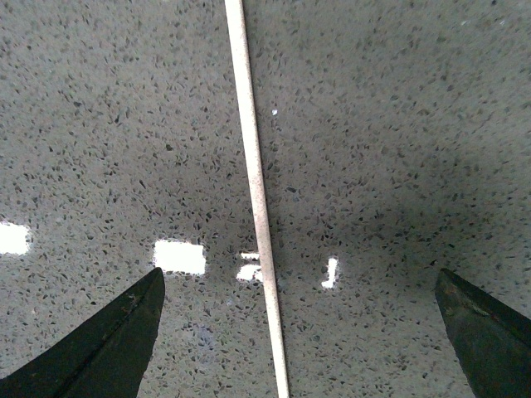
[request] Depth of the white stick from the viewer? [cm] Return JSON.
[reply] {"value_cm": 15.0}
